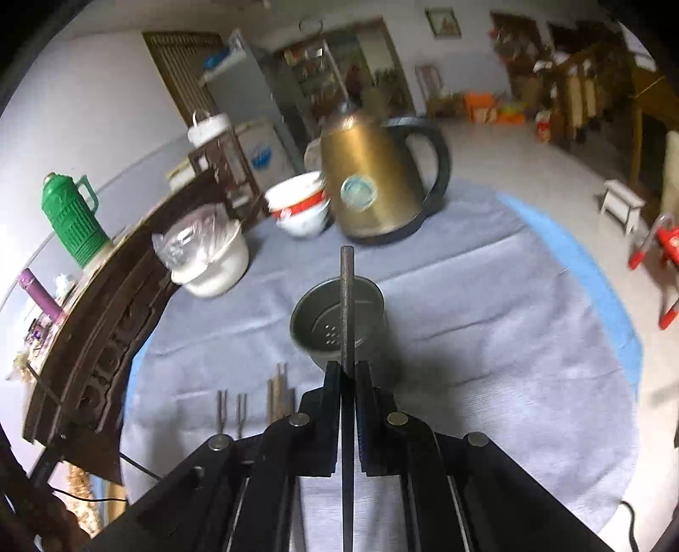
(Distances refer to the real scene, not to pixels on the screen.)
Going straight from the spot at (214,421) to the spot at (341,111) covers 45.7 centimeters.
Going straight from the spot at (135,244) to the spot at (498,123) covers 421.5 centimeters.
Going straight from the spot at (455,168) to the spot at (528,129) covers 199.4 centimeters.
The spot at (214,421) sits 27.4 centimeters from the camera.
